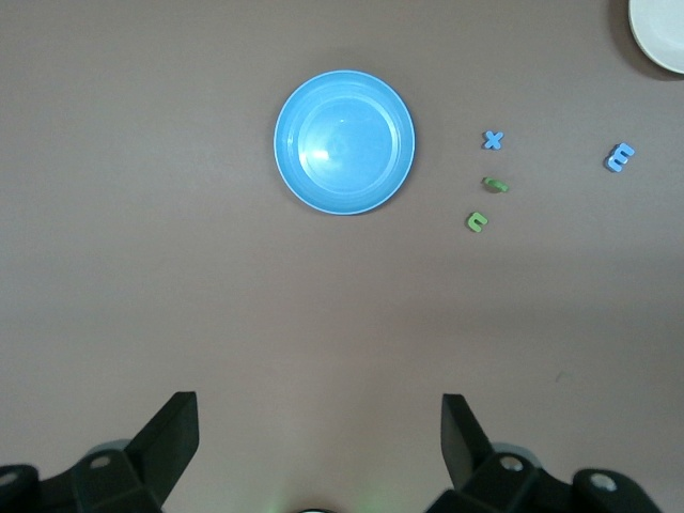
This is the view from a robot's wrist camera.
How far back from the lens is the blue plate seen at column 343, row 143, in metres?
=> 0.601 metres
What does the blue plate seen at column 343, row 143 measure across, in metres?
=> 0.200 metres
